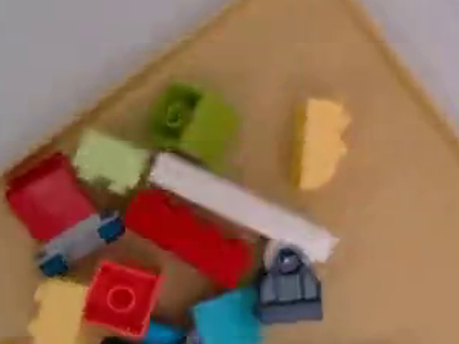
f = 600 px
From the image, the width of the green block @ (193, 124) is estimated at 4.4 centimetres.
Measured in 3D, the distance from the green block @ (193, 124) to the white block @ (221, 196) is 4.0 centimetres.
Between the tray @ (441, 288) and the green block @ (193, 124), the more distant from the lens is the tray.
